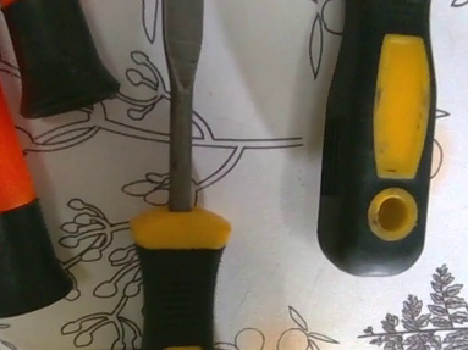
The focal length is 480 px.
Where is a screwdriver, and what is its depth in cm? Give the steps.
Location: (378, 151)
Endpoints: (330, 85), (435, 96)
Apparent span = √((435 - 330)² + (96 - 85)²) = 106 px
Real span ≈ 1.6 cm
Depth = focal length × real span / apparent span = 480 × 1.6 / 106 = 7.2 cm
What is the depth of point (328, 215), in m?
0.081
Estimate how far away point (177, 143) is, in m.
0.082
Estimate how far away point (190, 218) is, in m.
0.080
